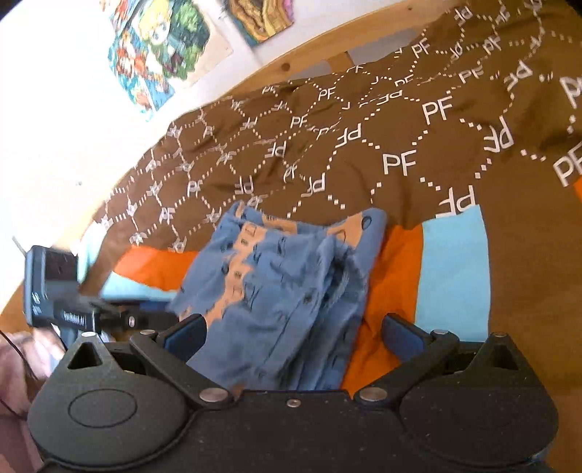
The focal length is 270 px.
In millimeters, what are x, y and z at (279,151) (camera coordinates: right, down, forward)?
(-23, -148, 383)

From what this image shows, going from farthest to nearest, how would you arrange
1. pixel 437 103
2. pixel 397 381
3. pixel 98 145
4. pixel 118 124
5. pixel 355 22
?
pixel 98 145
pixel 118 124
pixel 355 22
pixel 437 103
pixel 397 381

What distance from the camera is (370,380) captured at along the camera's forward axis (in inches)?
4.77

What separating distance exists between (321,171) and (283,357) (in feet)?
0.697

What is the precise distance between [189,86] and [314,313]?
814 millimetres

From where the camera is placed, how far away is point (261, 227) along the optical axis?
0.939 feet

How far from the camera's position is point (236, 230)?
30.1 centimetres

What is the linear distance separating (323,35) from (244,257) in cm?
46.3

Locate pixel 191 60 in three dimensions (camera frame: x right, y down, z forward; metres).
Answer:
(-0.295, -0.541, 0.591)

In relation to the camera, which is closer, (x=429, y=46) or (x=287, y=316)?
(x=287, y=316)

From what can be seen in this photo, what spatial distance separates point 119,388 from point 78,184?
2182mm

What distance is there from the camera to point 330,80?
431 mm

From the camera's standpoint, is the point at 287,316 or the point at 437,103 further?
the point at 437,103

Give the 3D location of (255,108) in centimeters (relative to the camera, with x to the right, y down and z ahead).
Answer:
(-7.7, -27.7, 47.3)

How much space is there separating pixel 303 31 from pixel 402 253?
564 mm

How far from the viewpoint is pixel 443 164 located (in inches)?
7.61

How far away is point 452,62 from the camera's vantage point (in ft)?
0.795

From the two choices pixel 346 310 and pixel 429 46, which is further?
pixel 429 46

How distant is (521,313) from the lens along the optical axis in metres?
0.092

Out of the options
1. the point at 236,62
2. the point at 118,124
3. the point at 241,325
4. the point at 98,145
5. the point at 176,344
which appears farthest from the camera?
the point at 98,145

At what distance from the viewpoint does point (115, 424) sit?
0.124ft

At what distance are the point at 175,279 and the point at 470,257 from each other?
35.4 centimetres

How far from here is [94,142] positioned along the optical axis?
1.056 m
